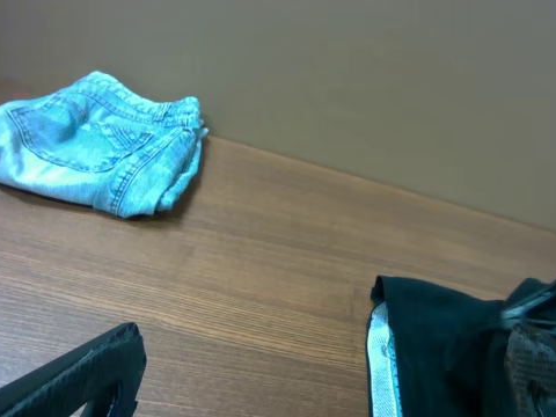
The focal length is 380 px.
Q: Relative to my gripper, is the blue garment seen at <94, 146> on the left or the right?
A: Left, as far as I can tell.
Q: In the direction the gripper is pointing, how far off is the blue garment seen at <94, 146> in m?
A: The blue garment seen at <94, 146> is 0.336 meters ahead.
